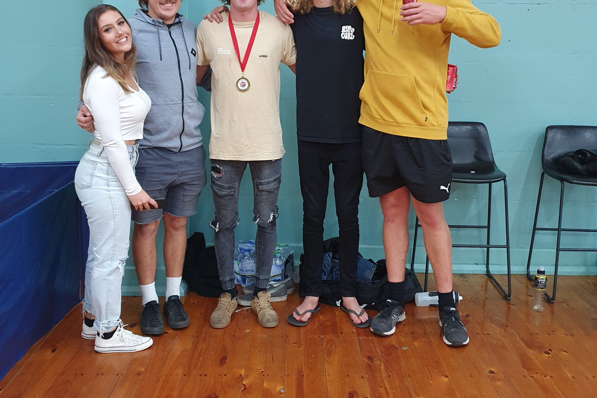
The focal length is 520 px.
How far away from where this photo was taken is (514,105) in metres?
3.03

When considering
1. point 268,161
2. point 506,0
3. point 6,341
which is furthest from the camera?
point 506,0

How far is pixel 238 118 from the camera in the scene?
2311 mm

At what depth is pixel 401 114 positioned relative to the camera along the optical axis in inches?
85.0

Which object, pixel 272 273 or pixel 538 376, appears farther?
pixel 272 273

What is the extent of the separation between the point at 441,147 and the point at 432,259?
1.78 ft

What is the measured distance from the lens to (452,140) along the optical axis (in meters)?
2.98

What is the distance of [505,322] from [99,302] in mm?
1896

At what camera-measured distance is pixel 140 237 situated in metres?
2.41

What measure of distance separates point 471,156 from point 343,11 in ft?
4.06

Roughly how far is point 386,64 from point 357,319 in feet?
3.93

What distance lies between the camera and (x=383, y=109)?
2184 millimetres

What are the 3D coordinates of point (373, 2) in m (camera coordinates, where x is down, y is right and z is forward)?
(-0.82, 0.31, 2.17)

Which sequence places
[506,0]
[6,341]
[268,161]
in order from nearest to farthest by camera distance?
[6,341], [268,161], [506,0]

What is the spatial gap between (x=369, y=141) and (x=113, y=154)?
1057 millimetres

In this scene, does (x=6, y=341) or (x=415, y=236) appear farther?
(x=415, y=236)

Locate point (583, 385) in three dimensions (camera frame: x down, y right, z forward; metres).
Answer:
(0.73, 1.11, 2.03)

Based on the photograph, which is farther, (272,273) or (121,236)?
(272,273)

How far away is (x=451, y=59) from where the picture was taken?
2.96m

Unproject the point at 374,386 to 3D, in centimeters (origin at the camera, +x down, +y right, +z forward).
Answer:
(73, 29, 202)

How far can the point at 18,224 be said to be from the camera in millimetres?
2084

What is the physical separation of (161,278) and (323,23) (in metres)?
1.58

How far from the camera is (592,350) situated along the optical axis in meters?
2.29
